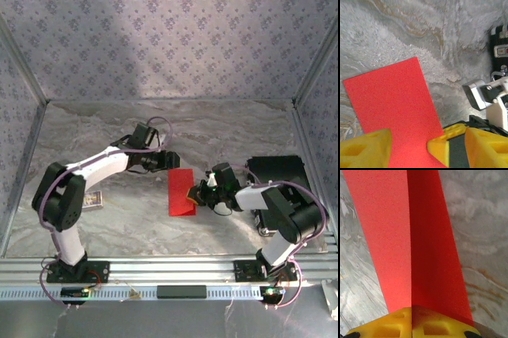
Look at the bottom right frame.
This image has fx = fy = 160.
Which gripper-frame move puts the fingers right at the creased paper at (401, 214) in cm? Format: JSON Use signs: + is right and down and forward.
Answer: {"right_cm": -0.6, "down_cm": -5.2, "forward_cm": 2.1}
